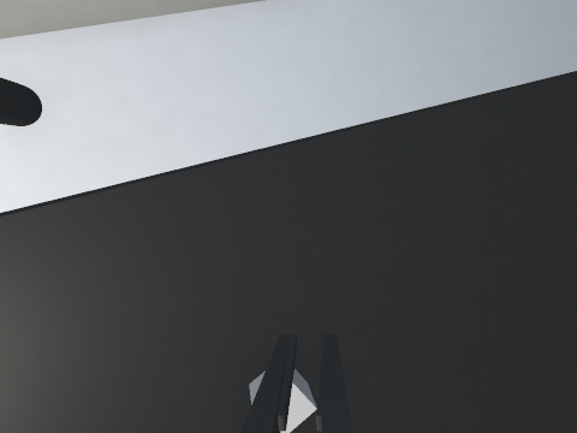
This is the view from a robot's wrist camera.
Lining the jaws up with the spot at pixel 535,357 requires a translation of twenty centimetres right and nineteen centimetres down.
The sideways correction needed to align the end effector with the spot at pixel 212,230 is eight centimetres left.
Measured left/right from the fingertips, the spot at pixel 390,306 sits five centimetres right.
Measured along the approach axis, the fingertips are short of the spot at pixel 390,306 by fourteen centimetres.
